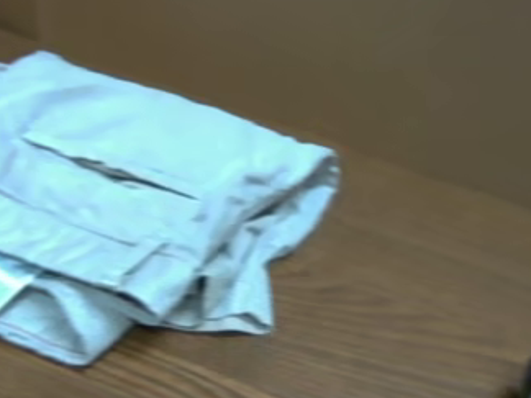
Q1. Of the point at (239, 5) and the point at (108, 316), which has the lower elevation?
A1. The point at (108, 316) is lower.

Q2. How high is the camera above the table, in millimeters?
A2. The camera is at 224 millimetres.

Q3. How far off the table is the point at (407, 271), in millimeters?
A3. It's 0 millimetres up.

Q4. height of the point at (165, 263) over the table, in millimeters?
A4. It's 42 millimetres up.

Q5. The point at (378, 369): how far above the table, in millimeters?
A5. It's 0 millimetres up.

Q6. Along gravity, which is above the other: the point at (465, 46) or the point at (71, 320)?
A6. It's the point at (465, 46).

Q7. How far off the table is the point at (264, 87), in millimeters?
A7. It's 34 millimetres up.

